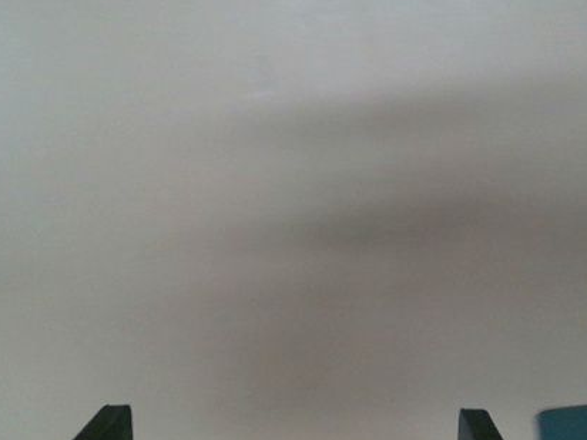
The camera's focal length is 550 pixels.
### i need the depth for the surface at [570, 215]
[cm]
Somewhere near 45 cm.

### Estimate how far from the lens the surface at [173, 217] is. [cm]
About 52 cm from the camera.

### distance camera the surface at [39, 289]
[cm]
It's 57 cm away.

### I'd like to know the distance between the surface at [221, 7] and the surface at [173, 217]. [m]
Roughly 0.19 m.

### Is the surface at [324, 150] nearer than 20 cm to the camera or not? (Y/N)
N

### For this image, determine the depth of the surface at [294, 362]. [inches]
About 21 in.

